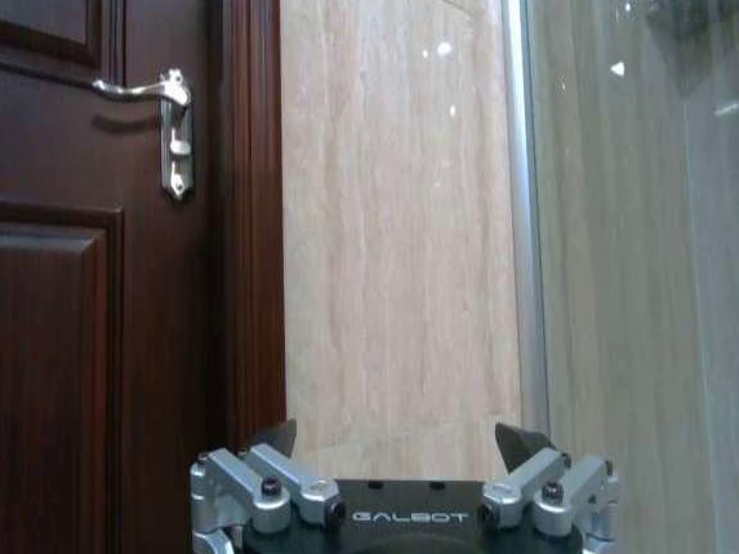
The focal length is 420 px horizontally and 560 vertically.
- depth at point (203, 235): 25.1 in
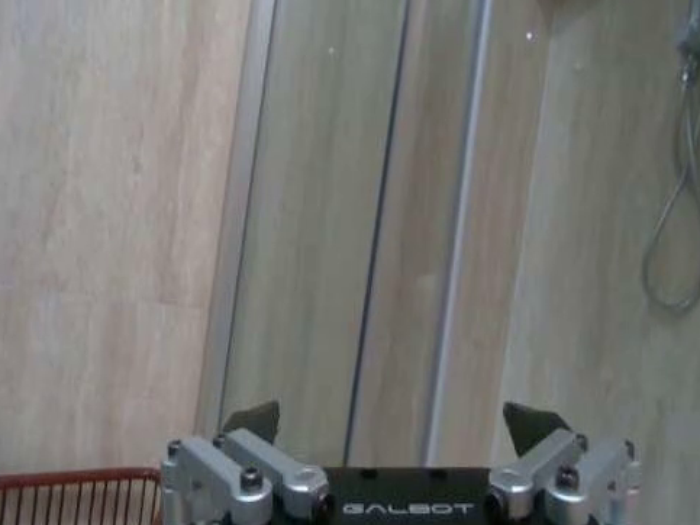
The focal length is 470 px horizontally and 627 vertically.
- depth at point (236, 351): 31.3 in
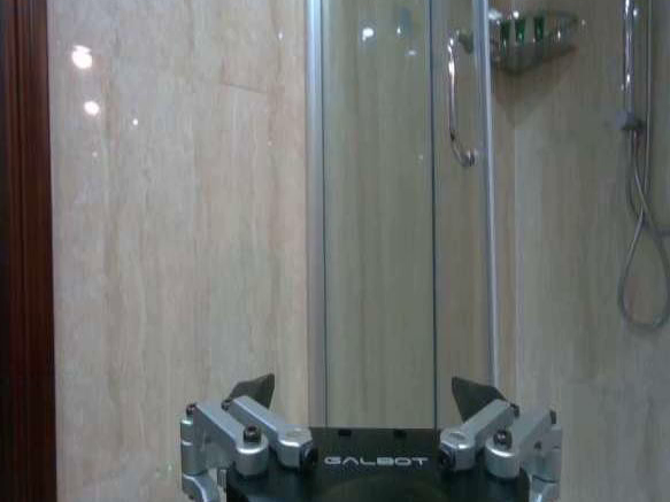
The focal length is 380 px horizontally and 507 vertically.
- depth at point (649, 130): 40.5 in
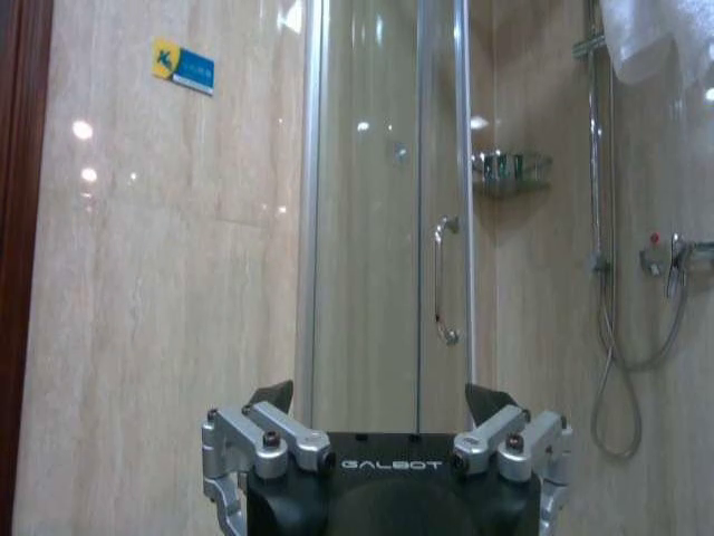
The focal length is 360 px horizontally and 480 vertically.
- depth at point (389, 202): 27.9 in
